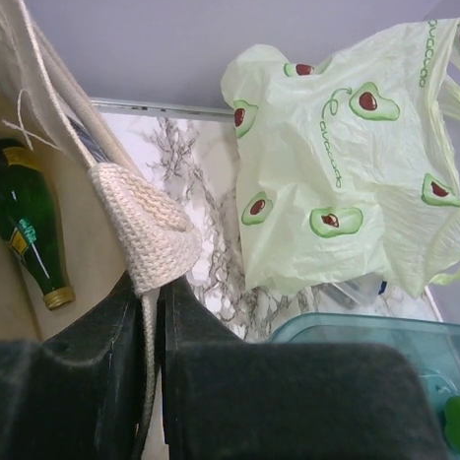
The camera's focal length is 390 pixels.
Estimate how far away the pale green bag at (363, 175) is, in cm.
41.2
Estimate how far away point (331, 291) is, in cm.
51.7
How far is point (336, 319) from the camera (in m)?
0.408
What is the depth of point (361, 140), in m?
0.398
